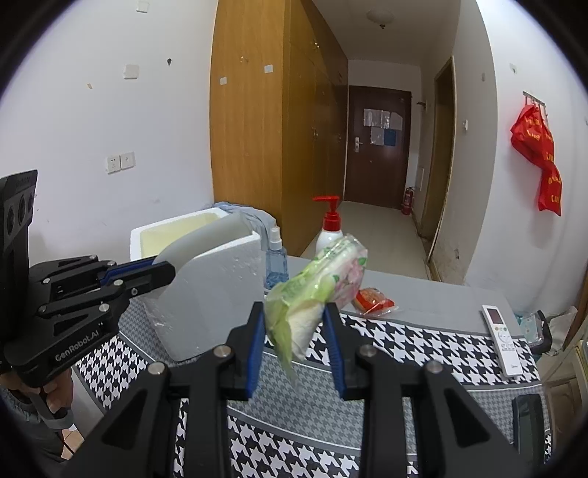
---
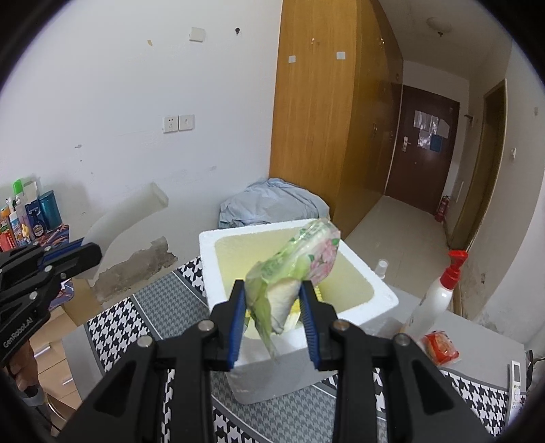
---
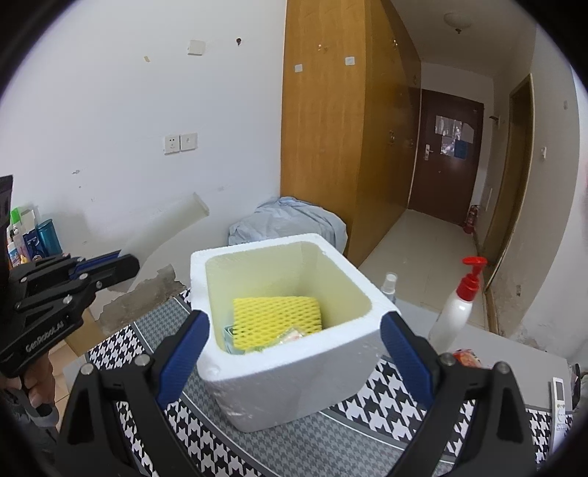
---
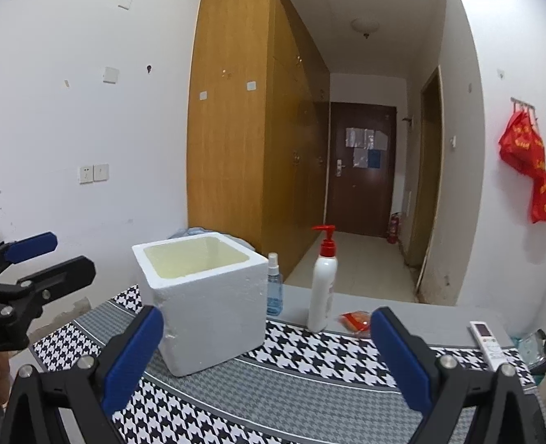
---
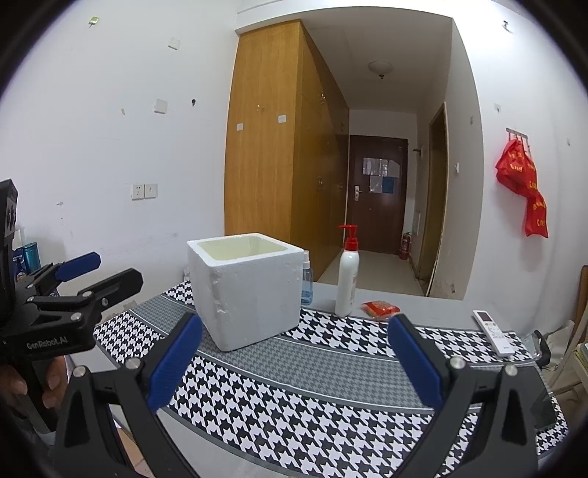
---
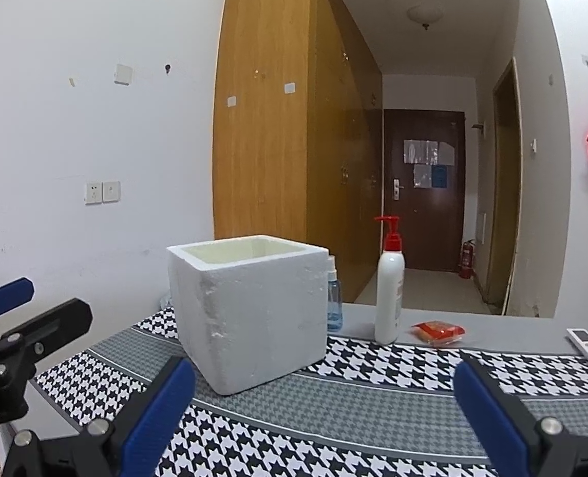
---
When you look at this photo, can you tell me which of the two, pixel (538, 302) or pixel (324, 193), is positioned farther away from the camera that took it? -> Pixel (324, 193)
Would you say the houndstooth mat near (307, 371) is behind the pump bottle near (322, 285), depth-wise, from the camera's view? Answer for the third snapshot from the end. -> No
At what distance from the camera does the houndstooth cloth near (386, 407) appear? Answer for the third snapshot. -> Approx. 0.23 meters
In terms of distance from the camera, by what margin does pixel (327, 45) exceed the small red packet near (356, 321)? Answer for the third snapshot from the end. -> Approx. 2.05 meters
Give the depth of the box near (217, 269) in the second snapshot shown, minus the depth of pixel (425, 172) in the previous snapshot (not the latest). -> -2.39 meters
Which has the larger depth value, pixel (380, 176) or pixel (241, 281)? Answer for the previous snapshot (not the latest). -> Pixel (380, 176)
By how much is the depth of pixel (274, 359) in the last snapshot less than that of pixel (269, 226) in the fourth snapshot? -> 1.35 meters
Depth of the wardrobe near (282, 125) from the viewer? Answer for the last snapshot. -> Approx. 1.58 meters
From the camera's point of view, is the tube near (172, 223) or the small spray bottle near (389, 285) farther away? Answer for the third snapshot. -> The small spray bottle
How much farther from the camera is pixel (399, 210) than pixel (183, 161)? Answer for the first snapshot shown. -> Approx. 2.17 meters
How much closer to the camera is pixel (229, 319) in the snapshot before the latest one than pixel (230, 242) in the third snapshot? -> 0.95 meters
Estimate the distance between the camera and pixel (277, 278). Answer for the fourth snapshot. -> Approx. 0.49 meters
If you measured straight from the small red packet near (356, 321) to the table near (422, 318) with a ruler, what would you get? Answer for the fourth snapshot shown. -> Approx. 0.18 meters
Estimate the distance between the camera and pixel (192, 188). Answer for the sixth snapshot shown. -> Approx. 1.64 meters
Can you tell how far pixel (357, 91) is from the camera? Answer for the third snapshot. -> Approx. 1.00 meters
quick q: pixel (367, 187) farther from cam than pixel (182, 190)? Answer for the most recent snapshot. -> Yes
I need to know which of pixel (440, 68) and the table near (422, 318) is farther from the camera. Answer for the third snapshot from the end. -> Pixel (440, 68)
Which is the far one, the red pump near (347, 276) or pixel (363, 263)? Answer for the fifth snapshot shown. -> Pixel (363, 263)
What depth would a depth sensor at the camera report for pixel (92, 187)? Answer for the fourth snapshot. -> Approx. 1.00 meters
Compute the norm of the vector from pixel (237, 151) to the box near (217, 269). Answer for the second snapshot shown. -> Approx. 1.23 meters
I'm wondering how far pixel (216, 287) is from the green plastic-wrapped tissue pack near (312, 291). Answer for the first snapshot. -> Approx. 0.20 meters
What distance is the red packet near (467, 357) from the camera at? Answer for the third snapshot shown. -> Approx. 0.26 meters
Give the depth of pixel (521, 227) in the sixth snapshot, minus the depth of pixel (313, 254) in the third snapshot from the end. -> -1.30 meters
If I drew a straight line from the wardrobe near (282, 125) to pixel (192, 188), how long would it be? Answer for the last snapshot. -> Approx. 0.58 meters
